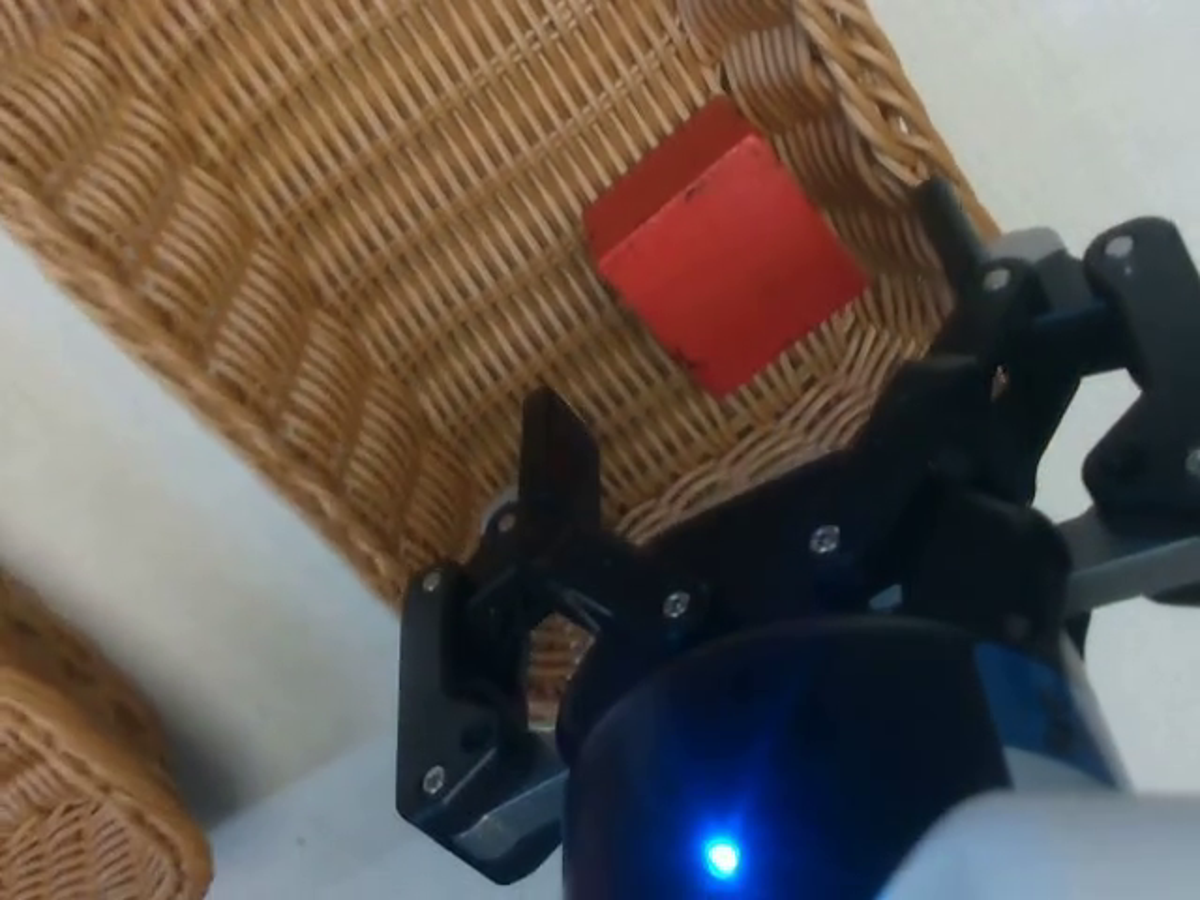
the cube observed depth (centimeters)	27.5
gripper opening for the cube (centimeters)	4.9
